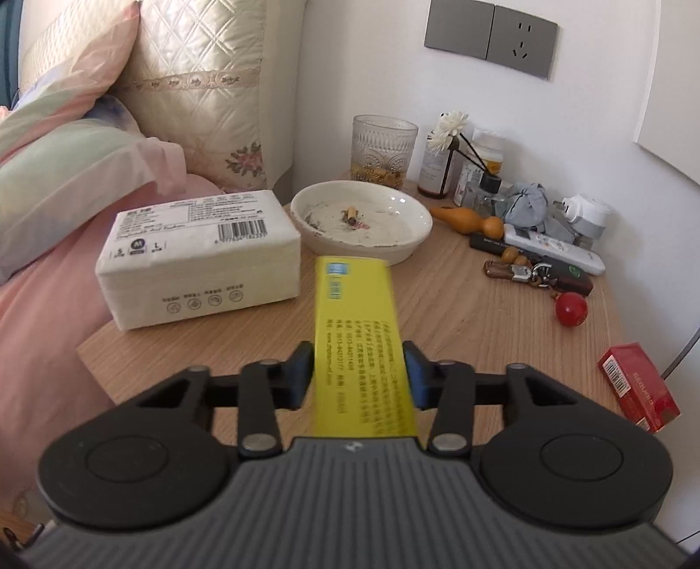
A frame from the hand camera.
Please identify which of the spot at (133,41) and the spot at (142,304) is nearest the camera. the spot at (142,304)
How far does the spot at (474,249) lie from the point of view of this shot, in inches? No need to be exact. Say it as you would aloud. thirteen inches
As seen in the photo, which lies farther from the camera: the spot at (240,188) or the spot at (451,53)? the spot at (240,188)
